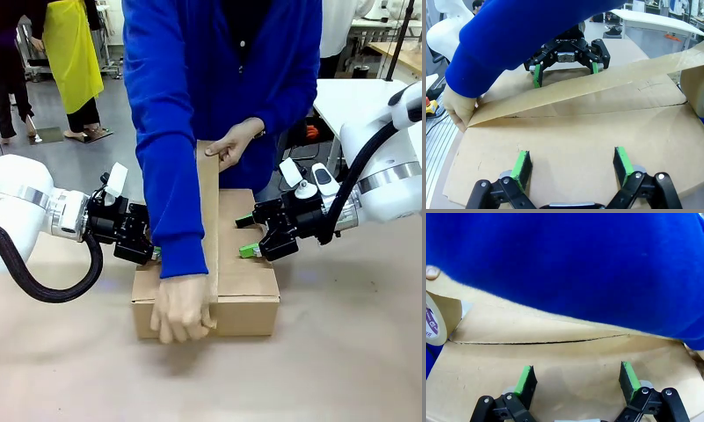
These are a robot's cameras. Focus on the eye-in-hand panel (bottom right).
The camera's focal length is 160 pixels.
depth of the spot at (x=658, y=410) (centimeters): 10.5
